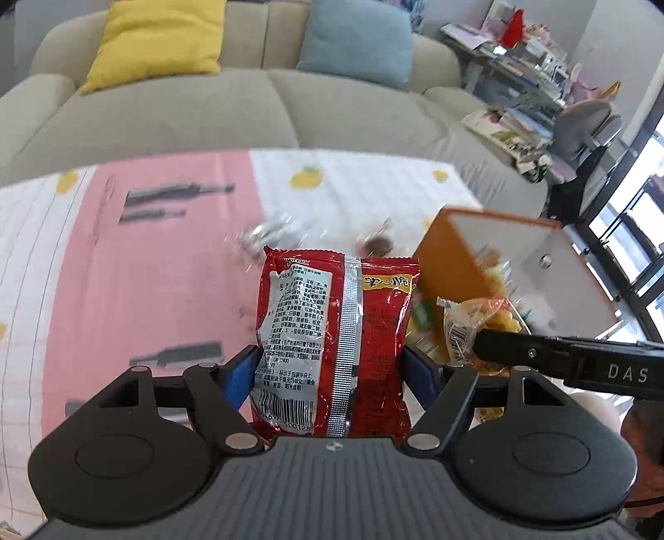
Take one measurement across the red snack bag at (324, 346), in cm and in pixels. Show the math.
Actual span ≈ 6.4 cm
Edges: (259, 343), (400, 351)
Apparent span = √((400 - 259)² + (351 - 343)²) = 141 px
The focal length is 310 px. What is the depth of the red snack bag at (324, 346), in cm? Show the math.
Distance = focal length × actual span / apparent span = 310 × 6.4 / 141 = 14.1 cm
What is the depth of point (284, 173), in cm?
50.2
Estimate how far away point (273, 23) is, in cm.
86.0
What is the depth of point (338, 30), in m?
0.86
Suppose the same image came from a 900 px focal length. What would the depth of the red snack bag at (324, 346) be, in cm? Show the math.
Distance = focal length × actual span / apparent span = 900 × 6.4 / 141 = 40.9 cm
